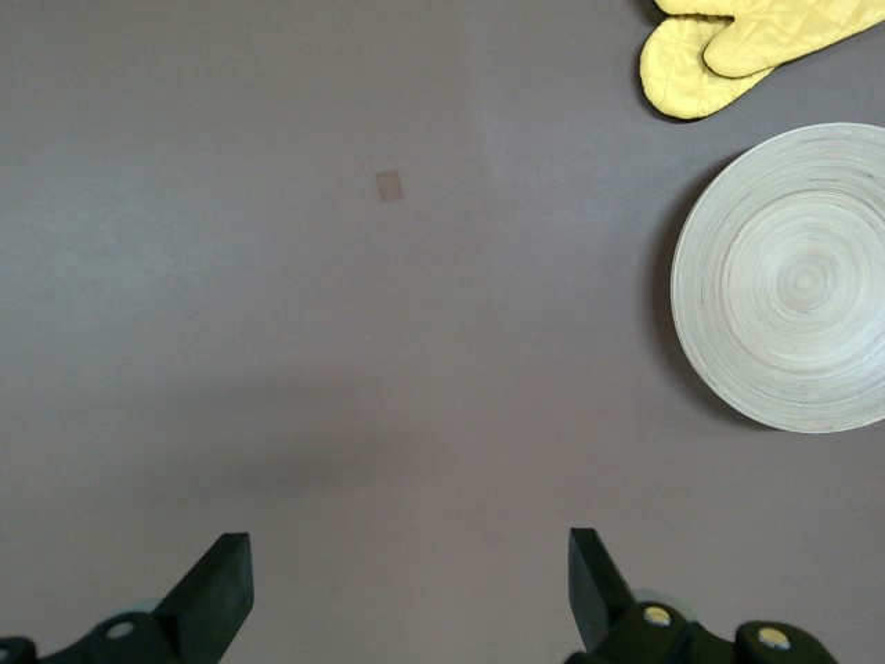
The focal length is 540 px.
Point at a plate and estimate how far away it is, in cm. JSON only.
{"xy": [788, 282], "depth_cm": 54.0}
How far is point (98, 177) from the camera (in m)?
0.543
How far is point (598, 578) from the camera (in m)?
0.120
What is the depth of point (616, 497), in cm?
58.2
